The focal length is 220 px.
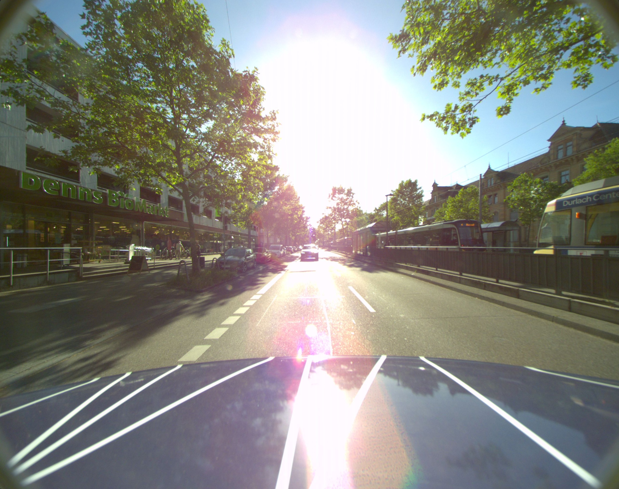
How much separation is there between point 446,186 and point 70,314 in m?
80.7

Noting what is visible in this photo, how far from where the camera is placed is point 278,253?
2856 cm

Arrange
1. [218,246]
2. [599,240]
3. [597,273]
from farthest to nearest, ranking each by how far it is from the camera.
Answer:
[218,246] > [599,240] > [597,273]

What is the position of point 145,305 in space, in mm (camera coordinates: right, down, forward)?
(-4702, 1668, 6166)

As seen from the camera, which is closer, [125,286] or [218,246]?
[125,286]

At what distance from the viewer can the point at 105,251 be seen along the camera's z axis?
14430 mm

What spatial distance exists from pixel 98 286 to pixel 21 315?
3869 millimetres

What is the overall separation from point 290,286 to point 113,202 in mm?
10440

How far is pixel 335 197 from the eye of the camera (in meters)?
35.8

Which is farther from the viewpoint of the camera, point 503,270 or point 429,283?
point 429,283

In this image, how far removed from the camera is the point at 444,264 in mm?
8152

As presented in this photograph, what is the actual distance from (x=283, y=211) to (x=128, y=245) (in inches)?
570

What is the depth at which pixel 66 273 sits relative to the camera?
8925 mm

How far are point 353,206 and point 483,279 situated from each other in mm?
34440

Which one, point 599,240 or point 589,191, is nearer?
point 589,191

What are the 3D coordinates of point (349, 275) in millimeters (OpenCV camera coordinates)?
(2072, 1511, 11659)

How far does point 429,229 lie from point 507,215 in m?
37.2

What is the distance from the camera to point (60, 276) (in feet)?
28.5

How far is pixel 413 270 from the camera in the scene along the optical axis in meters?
10.3

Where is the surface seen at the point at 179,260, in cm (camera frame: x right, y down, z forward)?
(-1210, 127, 2009)

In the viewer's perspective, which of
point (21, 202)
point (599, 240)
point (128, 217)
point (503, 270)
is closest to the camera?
point (503, 270)

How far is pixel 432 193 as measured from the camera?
69.1 metres

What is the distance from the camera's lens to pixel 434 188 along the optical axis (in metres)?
68.2
